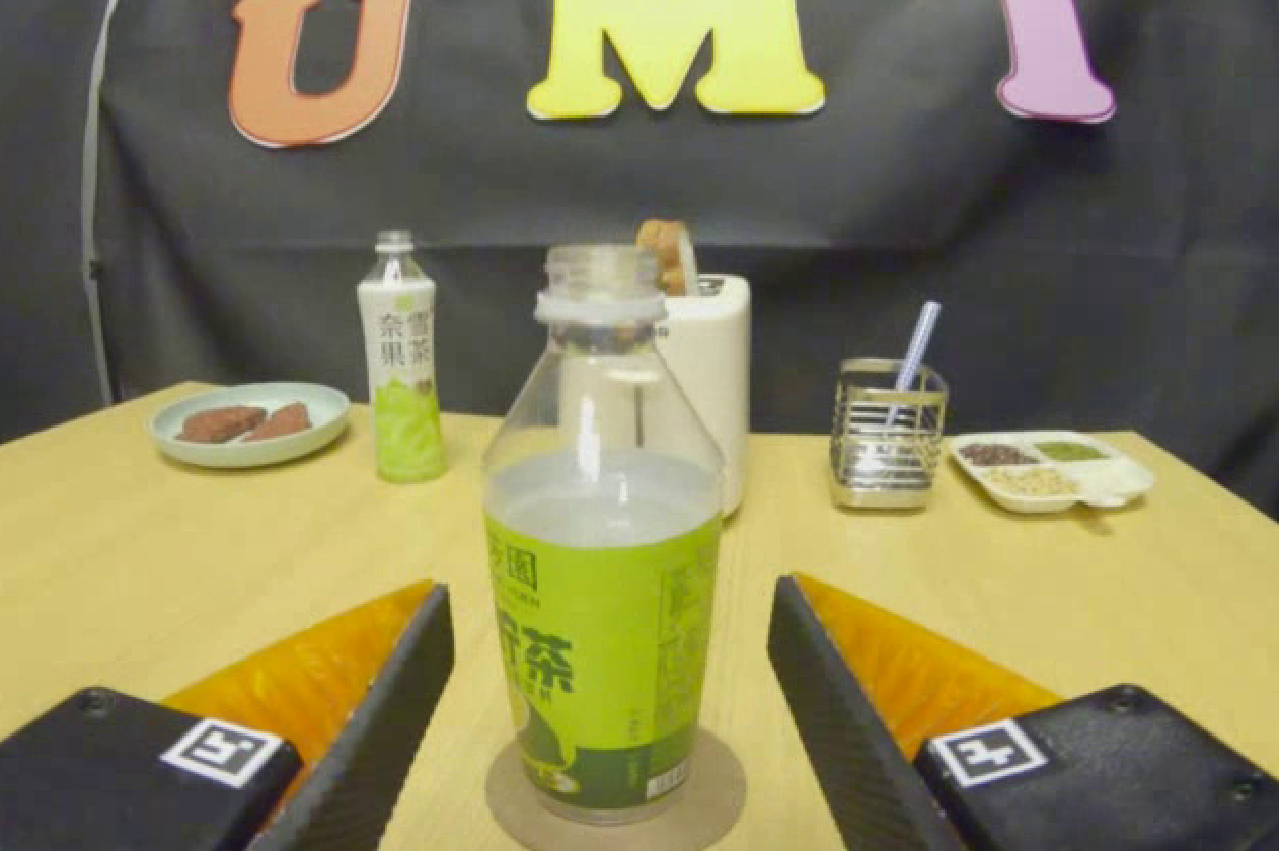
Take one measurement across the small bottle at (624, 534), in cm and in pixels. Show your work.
Actual size ~ 5.9 cm
Edges: (489, 534), (718, 534)
Apparent size = 718 - 489 = 229 px
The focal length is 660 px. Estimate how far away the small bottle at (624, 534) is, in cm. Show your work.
Depth = focal length * actual size / apparent size = 660 * 5.9 / 229 = 17.0 cm
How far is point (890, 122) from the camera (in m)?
0.619
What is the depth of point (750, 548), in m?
0.408
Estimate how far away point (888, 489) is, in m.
0.436
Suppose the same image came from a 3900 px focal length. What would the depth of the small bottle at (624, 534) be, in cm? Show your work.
Depth = focal length * actual size / apparent size = 3900 * 5.9 / 229 = 100.5 cm
